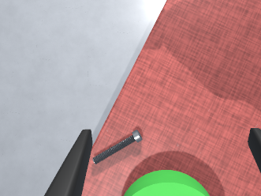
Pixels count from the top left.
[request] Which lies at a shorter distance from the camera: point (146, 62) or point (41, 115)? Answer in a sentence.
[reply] Of point (146, 62) and point (41, 115), the lower depth value goes to point (146, 62).
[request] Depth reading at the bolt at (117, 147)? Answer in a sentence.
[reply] From where the picture was taken, the bolt at (117, 147) is about 30.2 centimeters away.
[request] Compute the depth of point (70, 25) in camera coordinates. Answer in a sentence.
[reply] From the viewpoint of this photo, point (70, 25) is 102.7 centimeters away.
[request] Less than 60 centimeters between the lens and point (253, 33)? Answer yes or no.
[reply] Yes
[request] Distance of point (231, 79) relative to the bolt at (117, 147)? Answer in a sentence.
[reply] The real-world distance between the bolt at (117, 147) and point (231, 79) is approximately 14.2 centimeters.
